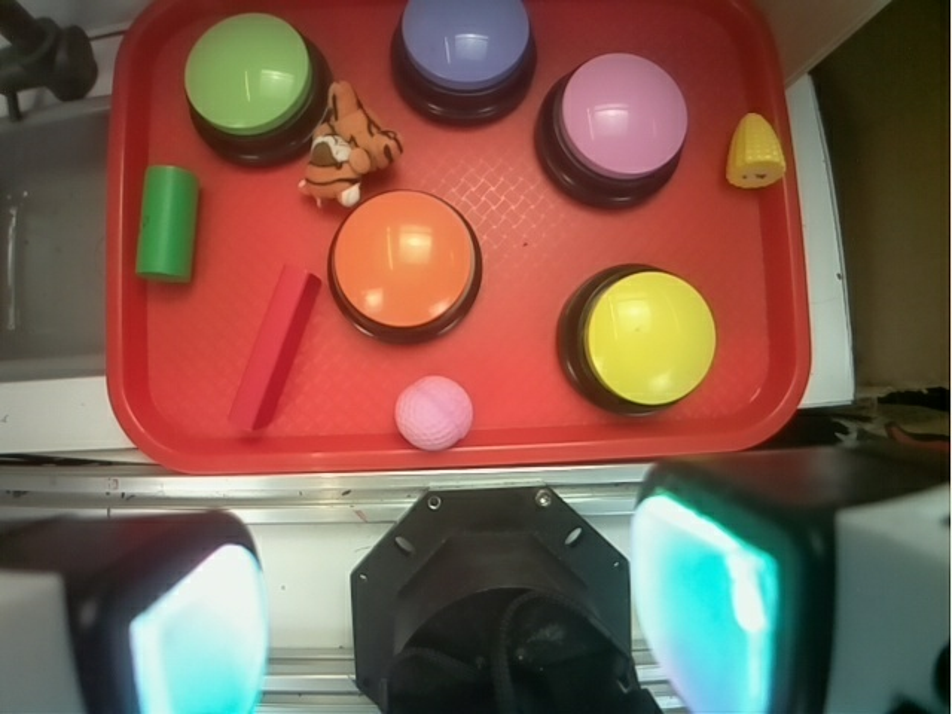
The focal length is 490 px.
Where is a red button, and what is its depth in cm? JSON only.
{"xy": [403, 256], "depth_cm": 25.5}
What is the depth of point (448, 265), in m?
0.259
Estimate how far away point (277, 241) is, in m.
0.288
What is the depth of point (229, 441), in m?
0.283
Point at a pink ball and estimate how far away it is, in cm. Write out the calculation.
Location: (436, 412)
Edges: (405, 436), (463, 390)
Size in the image = √((463 − 405)² + (436 − 390)²) = 74 px
True size ≈ 4.0 cm
Distance = focal length × true size ÷ size in the image = 490 × 4.0 ÷ 74 = 26.5 cm
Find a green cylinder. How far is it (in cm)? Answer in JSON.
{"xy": [168, 220], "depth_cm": 26.9}
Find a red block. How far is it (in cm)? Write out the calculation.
Location: (277, 348)
Edges: (254, 346), (294, 360)
Size in the image = √((294 − 254)² + (360 − 346)²) = 42 px
True size ≈ 2.3 cm
Distance = focal length × true size ÷ size in the image = 490 × 2.3 ÷ 42 = 26.8 cm
